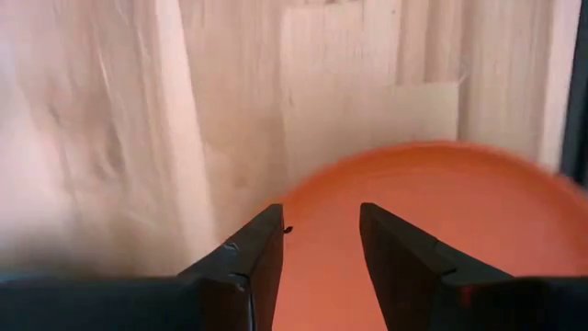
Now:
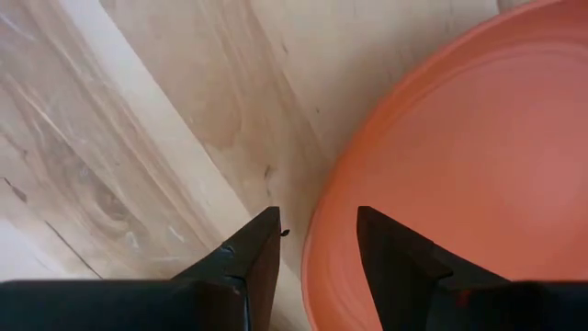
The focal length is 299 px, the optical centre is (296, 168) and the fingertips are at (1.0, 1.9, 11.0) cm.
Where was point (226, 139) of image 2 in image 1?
[221, 145]
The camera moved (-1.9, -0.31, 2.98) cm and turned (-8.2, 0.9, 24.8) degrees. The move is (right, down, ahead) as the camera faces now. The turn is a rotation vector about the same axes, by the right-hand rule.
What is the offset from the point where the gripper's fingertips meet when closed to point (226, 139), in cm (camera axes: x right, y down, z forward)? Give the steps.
Same point in image 1: (221, 145)
Lens distortion: small
Without the rotation = (221, 145) rotated by (8.2, -0.9, -24.8) degrees = (203, 138)
Parallax in x = 203 − 226 = -23 px
Pixels from centre = 203 − 296 = -93 px
Depth = (focal length × move right − pixels from centre × move ahead) / parallax = (299 × (-1.9) − (-93) × 2.98) / (-23) = (-568.1 − (-277.14)) / (-23) = -290.96 / (-23) = 12.7 cm
Right of the camera = (x − centre x) × depth / focal length = (226 − 296) × 12.7 / 299 = -3.0 cm
Down from the camera = (y − centre y) × depth / focal length = (139 − 168) × 12.7 / 299 = -1.2 cm
From the fingertips = (right, down, depth) − fingertips = (-3.0, -1.2, 12.7) − (1.0, 1.9, 11.0) = (-4.0, -3.1, 1.7) cm
Is that point where the fingertips would close? no
